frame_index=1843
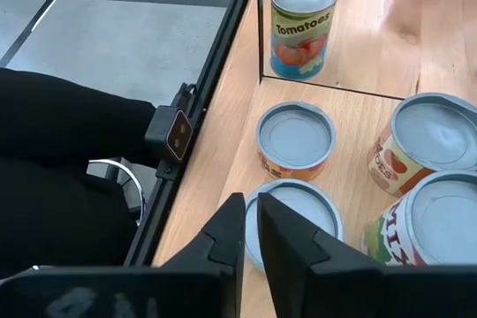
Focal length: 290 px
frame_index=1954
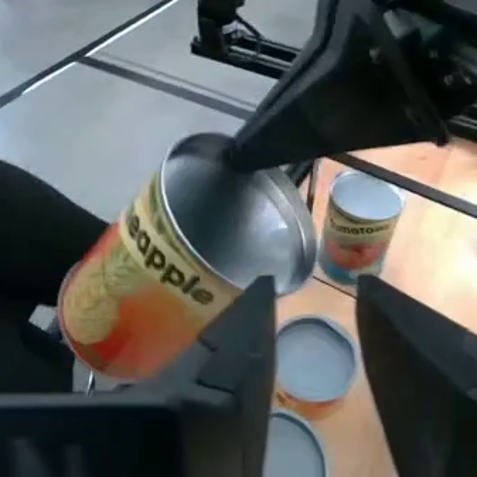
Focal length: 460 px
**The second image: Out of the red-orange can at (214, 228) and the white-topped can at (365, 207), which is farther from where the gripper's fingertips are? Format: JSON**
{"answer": "white-topped can"}

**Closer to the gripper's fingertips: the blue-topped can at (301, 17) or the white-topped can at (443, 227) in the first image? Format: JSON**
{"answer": "white-topped can"}

